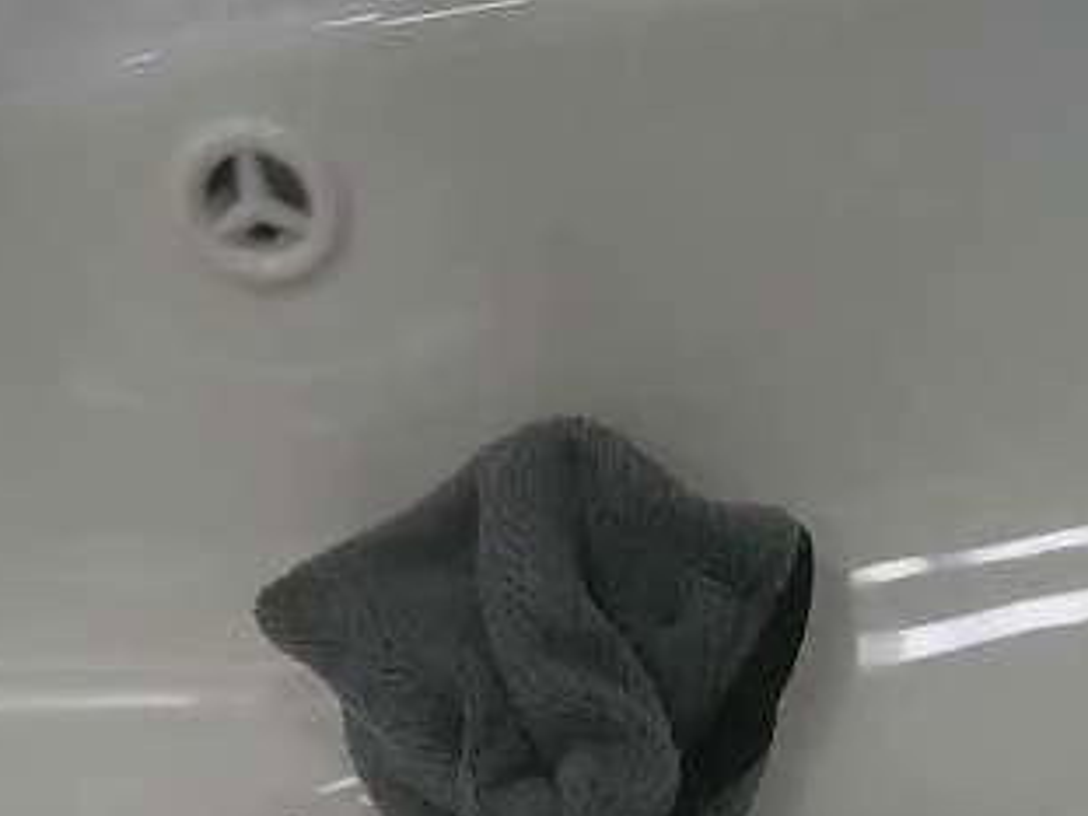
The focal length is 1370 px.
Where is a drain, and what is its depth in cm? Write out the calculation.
Location: (260, 194)
Edge pixels: (225, 128), (300, 278)
Size in the image = √((300 − 225)² + (278 − 128)²) = 168 px
Real size ≈ 2.7 cm
Distance from the camera = focal length × real size ÷ size in the image = 1370 × 2.7 ÷ 168 = 22.0 cm
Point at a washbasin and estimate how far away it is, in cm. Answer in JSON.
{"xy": [1061, 152], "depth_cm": 19.9}
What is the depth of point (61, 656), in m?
0.282
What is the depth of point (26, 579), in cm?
27.9
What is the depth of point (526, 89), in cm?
21.2
